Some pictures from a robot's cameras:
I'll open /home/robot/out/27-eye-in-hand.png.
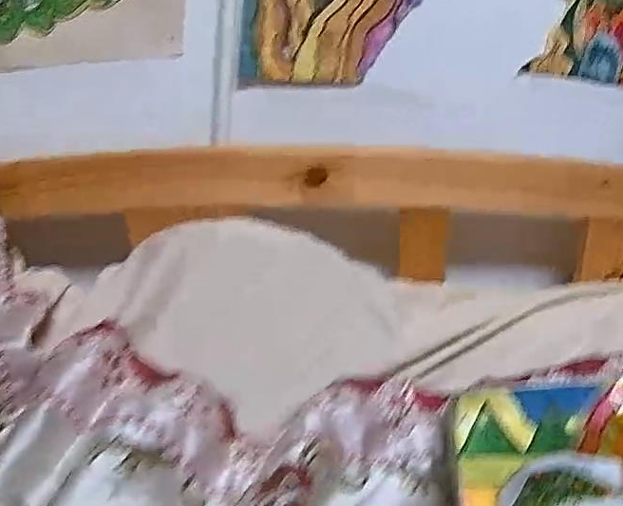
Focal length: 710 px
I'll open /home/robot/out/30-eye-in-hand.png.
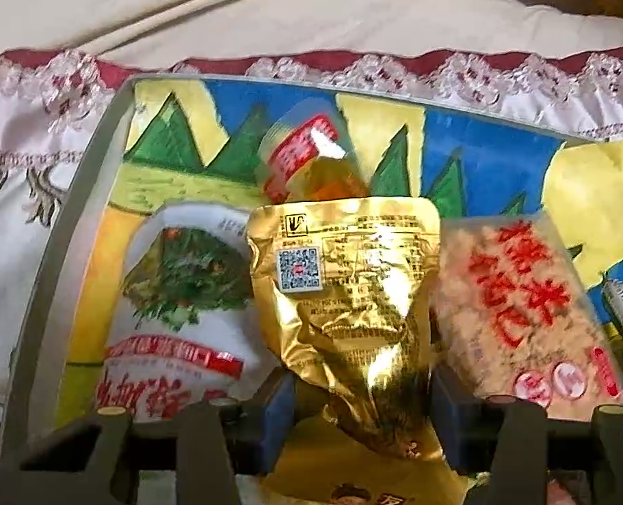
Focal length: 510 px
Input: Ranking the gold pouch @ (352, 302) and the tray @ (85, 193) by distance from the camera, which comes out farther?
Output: tray
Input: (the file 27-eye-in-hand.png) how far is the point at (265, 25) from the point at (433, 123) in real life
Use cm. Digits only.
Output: 19.8
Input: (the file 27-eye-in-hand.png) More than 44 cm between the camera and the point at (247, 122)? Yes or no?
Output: yes
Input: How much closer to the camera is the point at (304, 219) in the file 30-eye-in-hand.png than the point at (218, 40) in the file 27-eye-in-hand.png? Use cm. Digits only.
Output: 53.0
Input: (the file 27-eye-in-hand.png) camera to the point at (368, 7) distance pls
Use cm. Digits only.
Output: 68.2
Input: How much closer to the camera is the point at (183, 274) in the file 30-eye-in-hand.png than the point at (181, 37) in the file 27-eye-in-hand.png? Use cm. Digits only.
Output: 49.0
